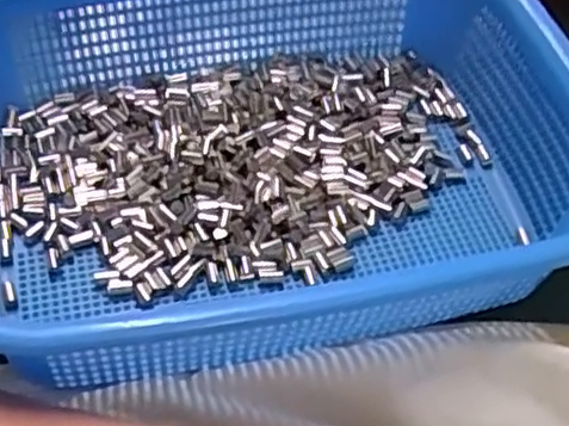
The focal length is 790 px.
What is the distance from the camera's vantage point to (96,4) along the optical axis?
1.267 ft

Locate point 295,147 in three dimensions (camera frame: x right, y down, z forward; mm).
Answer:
(5, -33, 398)

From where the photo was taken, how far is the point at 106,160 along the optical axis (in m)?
0.383

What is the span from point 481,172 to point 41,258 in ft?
0.721

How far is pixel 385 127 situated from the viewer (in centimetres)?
41.5

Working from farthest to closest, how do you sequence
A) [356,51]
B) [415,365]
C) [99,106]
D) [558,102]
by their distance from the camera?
[356,51] → [99,106] → [558,102] → [415,365]

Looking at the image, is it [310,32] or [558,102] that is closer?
[558,102]

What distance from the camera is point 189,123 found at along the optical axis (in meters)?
0.399

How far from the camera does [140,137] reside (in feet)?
1.280

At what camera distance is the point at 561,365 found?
0.295m

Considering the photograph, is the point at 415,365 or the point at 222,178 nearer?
the point at 415,365

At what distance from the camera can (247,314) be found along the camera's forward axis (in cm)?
26.9

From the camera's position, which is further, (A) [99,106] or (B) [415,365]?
(A) [99,106]

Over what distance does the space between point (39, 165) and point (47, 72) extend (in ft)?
0.163

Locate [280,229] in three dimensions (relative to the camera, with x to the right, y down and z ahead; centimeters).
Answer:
(-0.2, 0.8, 37.1)

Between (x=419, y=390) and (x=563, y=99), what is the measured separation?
14.8 cm

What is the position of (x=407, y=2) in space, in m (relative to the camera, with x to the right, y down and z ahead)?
(0.066, -0.113, 0.434)

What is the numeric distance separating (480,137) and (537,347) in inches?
5.99

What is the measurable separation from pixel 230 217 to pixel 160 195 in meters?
0.035

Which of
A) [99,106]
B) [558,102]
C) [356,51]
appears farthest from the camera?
[356,51]

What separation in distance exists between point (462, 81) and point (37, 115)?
0.228m

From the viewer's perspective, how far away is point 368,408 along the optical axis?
0.308 meters

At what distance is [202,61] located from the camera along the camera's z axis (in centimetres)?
43.1
